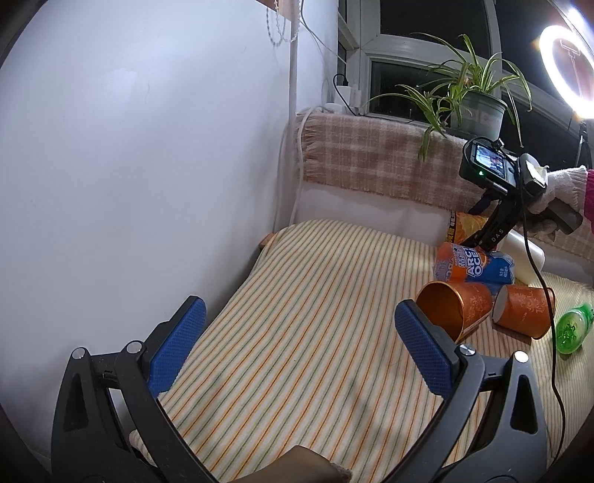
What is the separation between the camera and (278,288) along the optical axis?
0.897 feet

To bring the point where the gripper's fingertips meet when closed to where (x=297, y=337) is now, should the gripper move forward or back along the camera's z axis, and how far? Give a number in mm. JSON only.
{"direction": "forward", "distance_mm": 81}

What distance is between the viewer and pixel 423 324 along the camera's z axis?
81mm

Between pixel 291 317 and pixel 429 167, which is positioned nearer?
pixel 291 317

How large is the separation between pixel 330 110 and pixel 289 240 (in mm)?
340

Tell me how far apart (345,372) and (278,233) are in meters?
0.27

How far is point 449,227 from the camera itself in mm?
319

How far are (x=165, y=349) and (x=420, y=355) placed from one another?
0.331 ft

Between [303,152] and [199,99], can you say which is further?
[303,152]

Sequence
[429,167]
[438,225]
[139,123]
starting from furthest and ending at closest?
[438,225], [429,167], [139,123]

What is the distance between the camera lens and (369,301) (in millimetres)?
254

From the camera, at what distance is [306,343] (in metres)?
0.20

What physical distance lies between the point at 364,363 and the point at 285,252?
0.20 meters

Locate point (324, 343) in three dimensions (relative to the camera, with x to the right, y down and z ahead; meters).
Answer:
(0.025, 0.105, 0.205)

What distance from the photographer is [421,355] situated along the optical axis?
0.246 feet

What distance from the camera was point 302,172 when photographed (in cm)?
41.8

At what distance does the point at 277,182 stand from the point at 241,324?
0.27 metres

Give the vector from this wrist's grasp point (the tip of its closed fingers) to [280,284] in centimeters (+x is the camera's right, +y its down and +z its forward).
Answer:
(-2.2, 2.6, 14.9)

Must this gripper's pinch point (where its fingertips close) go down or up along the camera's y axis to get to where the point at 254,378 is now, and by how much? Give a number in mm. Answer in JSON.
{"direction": "down", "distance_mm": 90}

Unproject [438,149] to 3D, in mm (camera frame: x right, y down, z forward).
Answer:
(232, -143, 308)

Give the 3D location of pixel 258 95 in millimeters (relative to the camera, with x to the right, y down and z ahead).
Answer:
(-58, -202, 283)

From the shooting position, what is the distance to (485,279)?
216 millimetres

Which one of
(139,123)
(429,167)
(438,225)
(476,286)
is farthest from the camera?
(438,225)

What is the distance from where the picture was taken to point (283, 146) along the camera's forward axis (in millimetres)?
391

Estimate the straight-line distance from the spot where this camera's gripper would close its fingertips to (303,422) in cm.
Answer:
11.2

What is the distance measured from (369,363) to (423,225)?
29.9 cm

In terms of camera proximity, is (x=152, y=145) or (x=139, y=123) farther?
(x=152, y=145)
